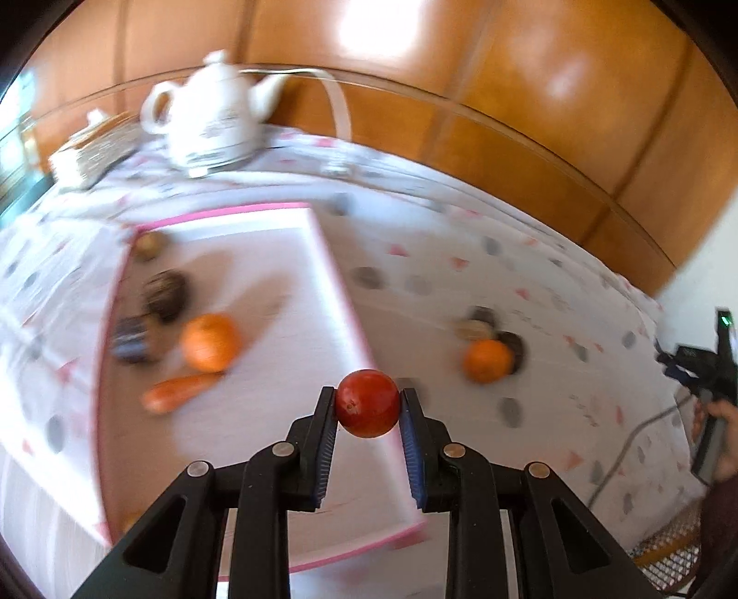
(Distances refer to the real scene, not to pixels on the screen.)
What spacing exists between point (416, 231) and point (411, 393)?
0.931ft

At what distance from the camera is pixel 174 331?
0.188 meters

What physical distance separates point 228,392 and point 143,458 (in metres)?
0.082

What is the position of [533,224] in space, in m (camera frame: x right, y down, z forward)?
(0.329, -0.191, 0.466)

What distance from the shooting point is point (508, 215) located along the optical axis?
0.436 meters

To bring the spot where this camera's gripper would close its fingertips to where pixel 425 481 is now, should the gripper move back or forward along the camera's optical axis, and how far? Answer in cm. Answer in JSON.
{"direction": "back", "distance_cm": 6.5}

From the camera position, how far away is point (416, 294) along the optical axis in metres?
0.281

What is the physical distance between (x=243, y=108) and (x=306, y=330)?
1.123ft

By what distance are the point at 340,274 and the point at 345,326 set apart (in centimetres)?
8.2

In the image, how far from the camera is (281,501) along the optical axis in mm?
55

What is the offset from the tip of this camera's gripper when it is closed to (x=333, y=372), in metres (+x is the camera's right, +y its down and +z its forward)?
(-0.024, 0.002, 0.073)

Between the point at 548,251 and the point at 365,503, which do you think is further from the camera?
the point at 548,251

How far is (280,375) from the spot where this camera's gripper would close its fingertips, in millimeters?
87

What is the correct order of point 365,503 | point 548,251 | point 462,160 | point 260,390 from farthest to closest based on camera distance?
point 462,160
point 548,251
point 260,390
point 365,503

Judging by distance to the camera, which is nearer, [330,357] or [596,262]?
[330,357]

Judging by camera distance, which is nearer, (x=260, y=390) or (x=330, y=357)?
(x=260, y=390)

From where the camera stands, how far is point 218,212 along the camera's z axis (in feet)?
0.818

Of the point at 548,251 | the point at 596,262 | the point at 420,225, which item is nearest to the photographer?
the point at 420,225

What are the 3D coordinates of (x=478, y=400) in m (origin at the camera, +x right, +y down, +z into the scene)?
(0.096, 0.068, 0.225)

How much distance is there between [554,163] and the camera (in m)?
0.377

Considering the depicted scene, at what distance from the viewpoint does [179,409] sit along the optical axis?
0.512 ft

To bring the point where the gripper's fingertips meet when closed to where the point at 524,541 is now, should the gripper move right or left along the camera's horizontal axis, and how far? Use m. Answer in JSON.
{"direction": "right", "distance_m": 0.037}

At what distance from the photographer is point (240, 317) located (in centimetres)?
21.2

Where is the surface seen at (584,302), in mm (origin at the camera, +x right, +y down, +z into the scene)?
(357, -30, 366)

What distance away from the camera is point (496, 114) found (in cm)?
34.2

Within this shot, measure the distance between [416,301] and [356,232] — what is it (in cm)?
10.8

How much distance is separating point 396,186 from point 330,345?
1.015 feet
